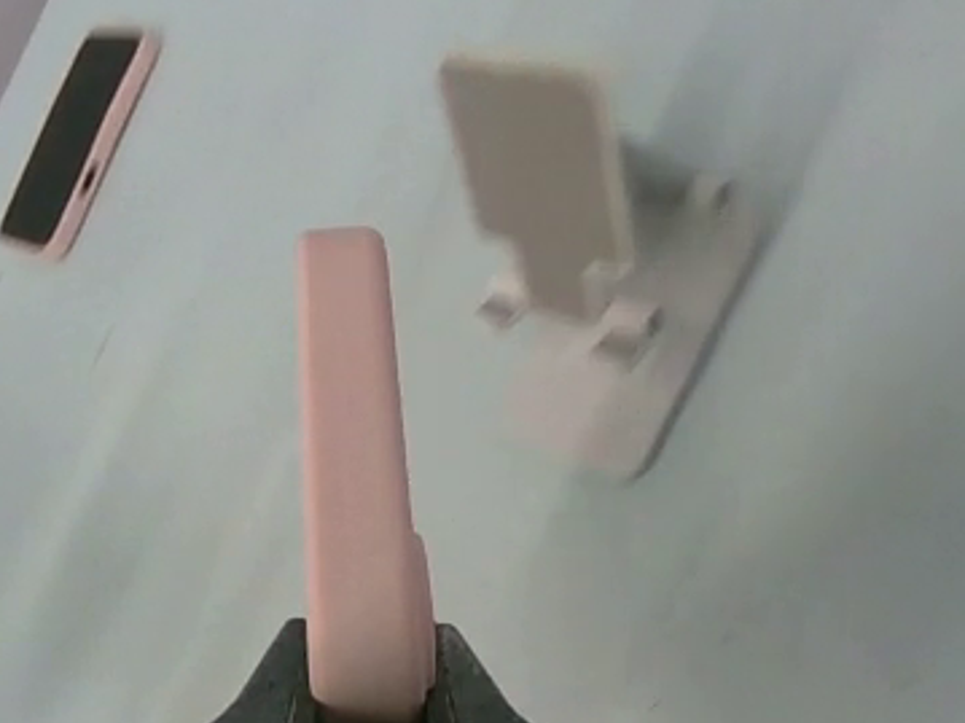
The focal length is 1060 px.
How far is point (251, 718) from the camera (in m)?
0.104
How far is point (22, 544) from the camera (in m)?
0.584
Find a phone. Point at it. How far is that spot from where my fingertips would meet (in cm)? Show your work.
Where the fingertips would meet: pixel (377, 640), depth ≈ 14.9 cm
Phone: pixel (60, 184), depth ≈ 63.6 cm
Ahead = object depth − fingertip depth = 63.6 − 14.9 = 48.7 cm
Right of the fingertips ≈ -19.6 cm
Down from the fingertips ≈ -22.2 cm
Straight-line distance = √(ahead² + right² + down²) = √(48.7² + (-19.6)² + (-22.2)²) = 57.0 cm
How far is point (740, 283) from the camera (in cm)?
36.3
